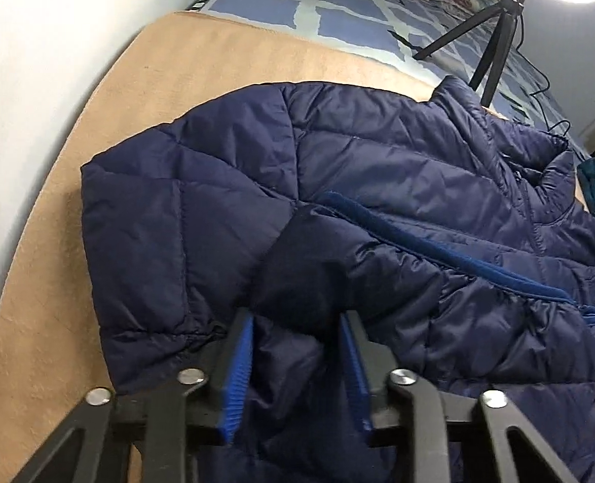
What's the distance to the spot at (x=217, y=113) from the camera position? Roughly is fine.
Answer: 174 mm
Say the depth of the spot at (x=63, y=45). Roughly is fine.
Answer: 134 mm
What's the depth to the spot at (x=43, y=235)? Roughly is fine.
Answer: 121 mm
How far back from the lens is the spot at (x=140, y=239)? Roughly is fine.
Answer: 122 mm
